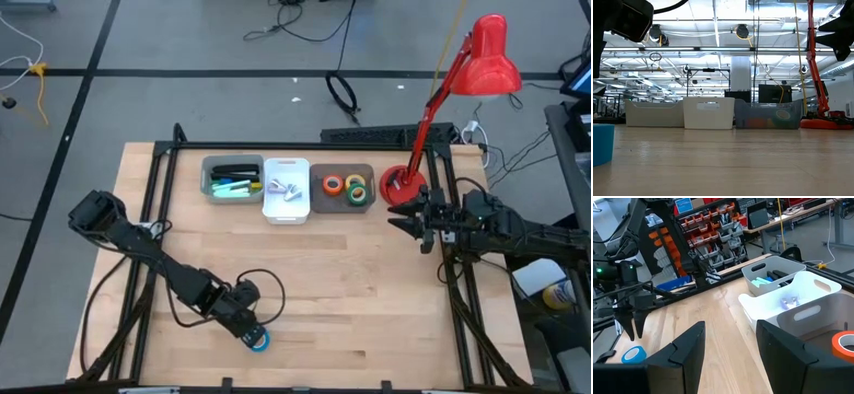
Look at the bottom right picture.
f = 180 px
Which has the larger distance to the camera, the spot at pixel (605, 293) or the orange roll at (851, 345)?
spot at pixel (605, 293)
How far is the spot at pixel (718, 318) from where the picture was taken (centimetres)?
54.7
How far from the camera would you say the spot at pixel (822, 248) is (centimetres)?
309.8
